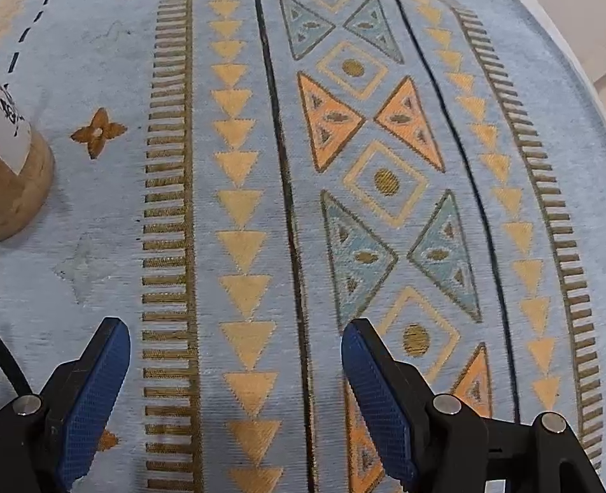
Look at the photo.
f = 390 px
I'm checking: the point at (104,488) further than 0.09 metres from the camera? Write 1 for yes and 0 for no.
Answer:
1
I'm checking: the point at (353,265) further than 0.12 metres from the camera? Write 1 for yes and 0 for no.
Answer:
1
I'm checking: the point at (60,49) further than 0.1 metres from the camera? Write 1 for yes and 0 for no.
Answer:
1
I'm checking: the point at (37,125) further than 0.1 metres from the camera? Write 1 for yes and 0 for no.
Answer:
1
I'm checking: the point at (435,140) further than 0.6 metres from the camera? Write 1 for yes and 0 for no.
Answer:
0
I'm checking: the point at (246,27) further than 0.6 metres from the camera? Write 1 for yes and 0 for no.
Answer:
0
